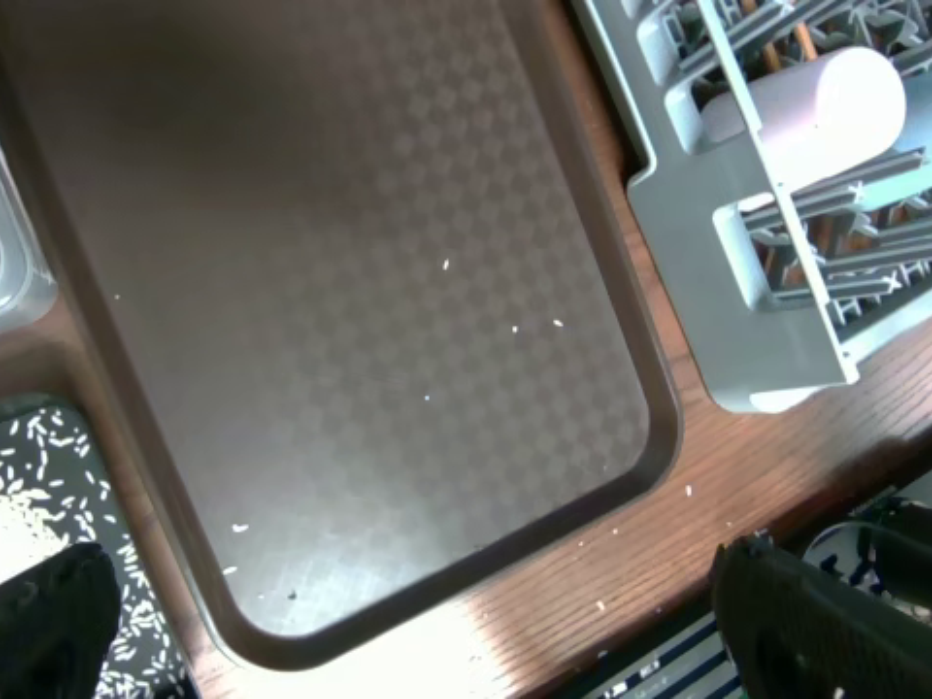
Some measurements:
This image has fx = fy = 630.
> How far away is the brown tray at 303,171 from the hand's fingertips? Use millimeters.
approx 290 millimeters
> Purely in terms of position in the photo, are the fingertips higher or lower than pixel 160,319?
lower
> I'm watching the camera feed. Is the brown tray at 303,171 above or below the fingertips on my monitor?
above
